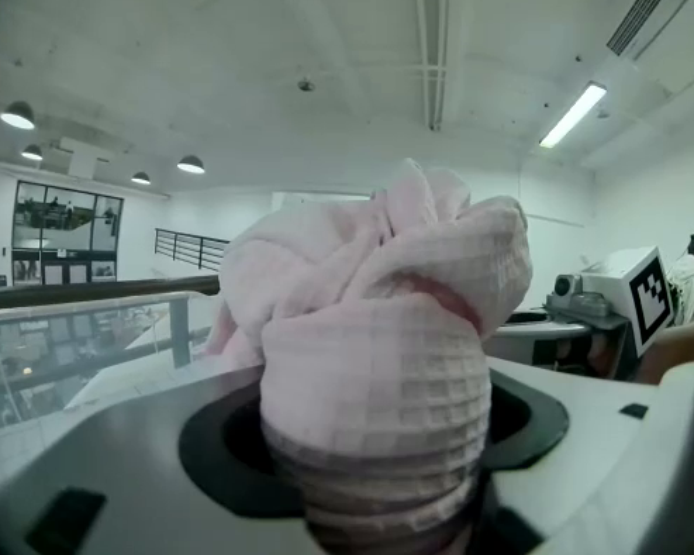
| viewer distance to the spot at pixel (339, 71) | 203 cm |
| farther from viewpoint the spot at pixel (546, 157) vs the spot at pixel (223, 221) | The spot at pixel (223, 221) |
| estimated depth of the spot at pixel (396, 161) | 304 cm |
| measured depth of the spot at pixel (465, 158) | 267 cm |
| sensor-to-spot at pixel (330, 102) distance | 283 cm |
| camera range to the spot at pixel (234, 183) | 422 cm |
